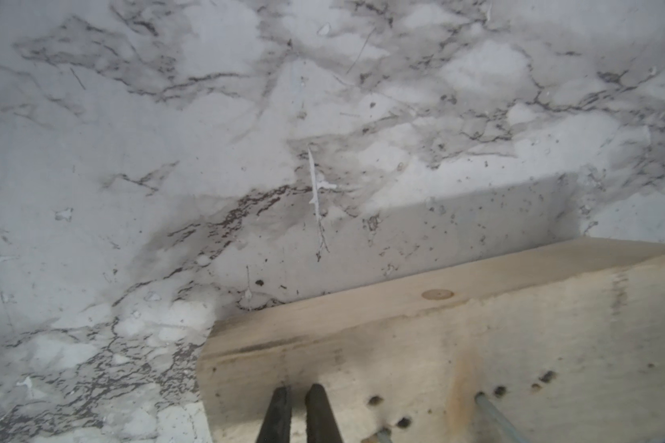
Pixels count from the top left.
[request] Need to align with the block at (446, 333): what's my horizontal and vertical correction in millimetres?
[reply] Right: 51 mm, up: 22 mm.
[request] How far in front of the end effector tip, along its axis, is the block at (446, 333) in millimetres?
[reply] About 6 mm.
